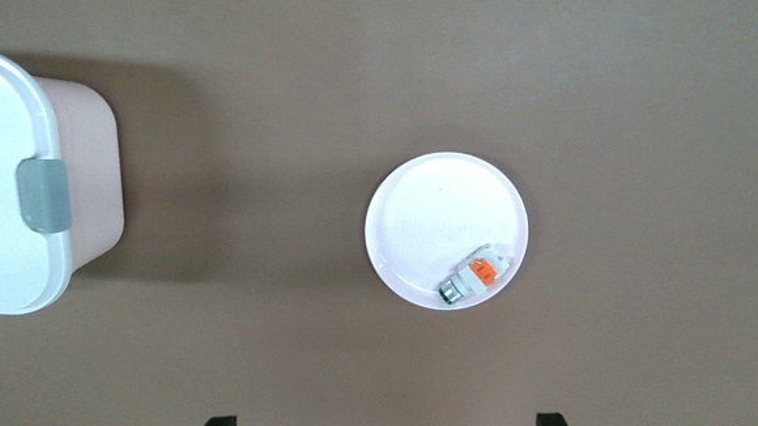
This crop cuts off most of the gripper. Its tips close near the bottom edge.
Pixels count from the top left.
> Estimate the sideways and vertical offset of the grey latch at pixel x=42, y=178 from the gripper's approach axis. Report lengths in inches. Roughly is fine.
left by 12, then up by 3
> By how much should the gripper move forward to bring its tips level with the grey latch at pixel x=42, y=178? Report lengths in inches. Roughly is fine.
11
